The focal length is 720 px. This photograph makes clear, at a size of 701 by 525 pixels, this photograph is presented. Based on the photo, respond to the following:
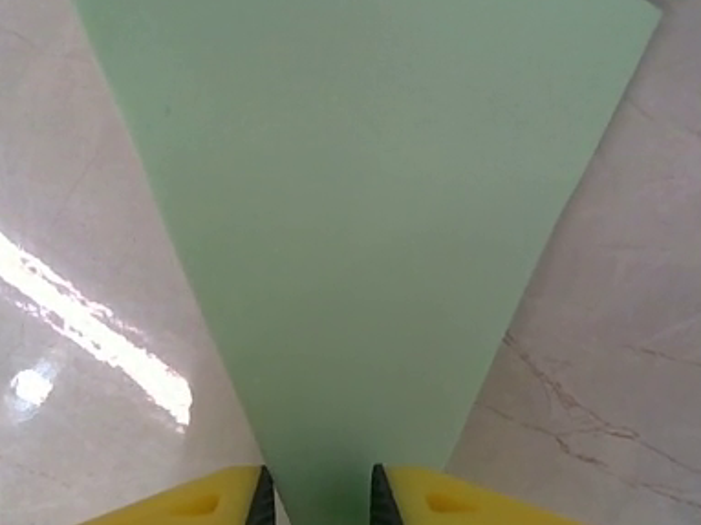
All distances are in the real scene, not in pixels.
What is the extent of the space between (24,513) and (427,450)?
0.209ft

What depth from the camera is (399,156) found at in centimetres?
10.1

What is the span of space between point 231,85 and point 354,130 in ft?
0.061

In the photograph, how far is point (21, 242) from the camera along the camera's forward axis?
105mm

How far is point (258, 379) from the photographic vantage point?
107 millimetres

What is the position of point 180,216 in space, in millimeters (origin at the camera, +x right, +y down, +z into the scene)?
(-25, -7, 104)

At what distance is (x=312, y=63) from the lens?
3.91 inches

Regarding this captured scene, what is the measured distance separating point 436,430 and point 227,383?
1.24 inches

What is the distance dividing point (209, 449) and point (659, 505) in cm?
6.7

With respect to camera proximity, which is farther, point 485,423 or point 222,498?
point 485,423

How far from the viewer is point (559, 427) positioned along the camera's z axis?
0.350ft

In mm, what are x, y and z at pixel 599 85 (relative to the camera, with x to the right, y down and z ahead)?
(34, -24, 99)

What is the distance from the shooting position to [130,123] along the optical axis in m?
0.102

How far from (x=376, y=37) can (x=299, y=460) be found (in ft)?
0.205

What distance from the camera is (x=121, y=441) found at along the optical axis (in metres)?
0.109

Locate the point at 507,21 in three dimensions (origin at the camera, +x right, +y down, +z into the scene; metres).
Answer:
(0.021, -0.033, 0.097)

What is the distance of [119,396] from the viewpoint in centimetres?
10.8

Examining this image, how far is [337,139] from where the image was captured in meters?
0.101

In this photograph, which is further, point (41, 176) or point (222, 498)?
point (41, 176)

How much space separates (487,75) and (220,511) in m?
0.065
